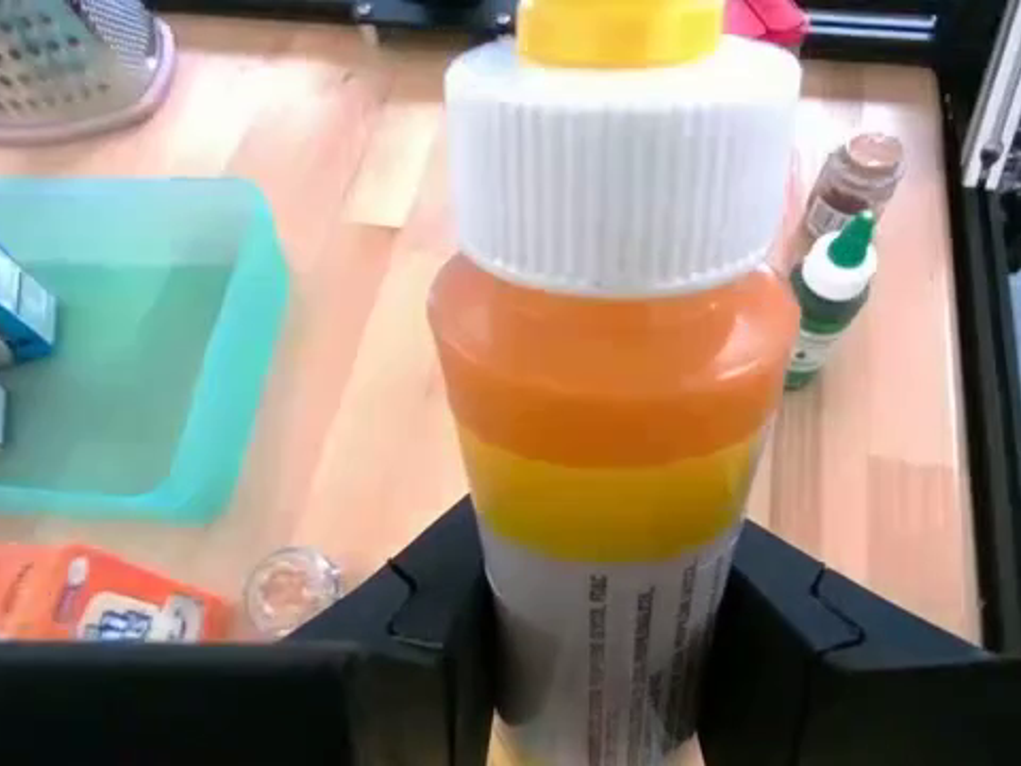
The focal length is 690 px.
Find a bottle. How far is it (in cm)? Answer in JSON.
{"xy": [617, 311], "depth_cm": 5.2}
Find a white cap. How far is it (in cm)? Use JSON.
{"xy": [622, 162], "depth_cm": 4.6}
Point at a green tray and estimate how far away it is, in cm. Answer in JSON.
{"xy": [154, 254], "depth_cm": 43.7}
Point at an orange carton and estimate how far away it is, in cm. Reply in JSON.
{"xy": [26, 592], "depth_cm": 22.3}
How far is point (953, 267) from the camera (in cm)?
40.6
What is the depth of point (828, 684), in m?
0.056
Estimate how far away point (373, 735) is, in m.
0.040
